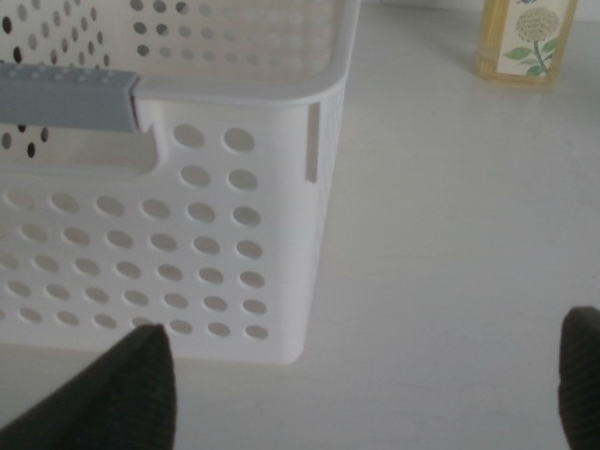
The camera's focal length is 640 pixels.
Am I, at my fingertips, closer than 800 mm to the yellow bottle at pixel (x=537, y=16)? Yep
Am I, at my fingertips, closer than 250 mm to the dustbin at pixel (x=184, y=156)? Yep
